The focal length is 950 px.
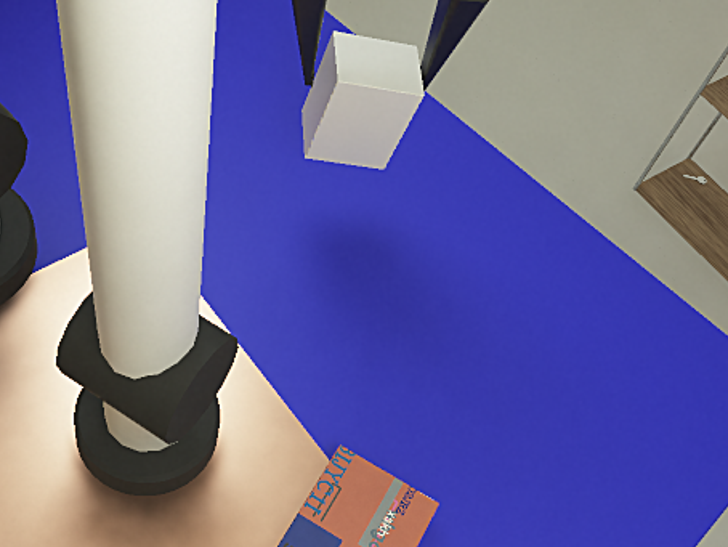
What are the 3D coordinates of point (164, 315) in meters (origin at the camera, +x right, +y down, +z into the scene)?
(-0.121, 0.025, 0.572)

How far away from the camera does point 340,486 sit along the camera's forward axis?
2.499 ft

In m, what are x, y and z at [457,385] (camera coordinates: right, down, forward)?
(0.085, 0.102, 0.869)

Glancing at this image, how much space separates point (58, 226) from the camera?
882 mm

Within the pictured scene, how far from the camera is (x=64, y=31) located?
1.299 ft

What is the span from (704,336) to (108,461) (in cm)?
58.6

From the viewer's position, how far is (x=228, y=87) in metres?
1.026

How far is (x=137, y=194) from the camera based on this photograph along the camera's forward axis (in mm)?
467

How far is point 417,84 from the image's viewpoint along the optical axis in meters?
0.795

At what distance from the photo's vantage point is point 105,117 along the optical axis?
0.423 m

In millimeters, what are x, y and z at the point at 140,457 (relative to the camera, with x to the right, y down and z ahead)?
(-174, 144, 731)

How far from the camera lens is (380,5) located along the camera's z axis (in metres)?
2.414

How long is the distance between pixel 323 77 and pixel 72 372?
330mm

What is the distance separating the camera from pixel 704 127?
2.378m
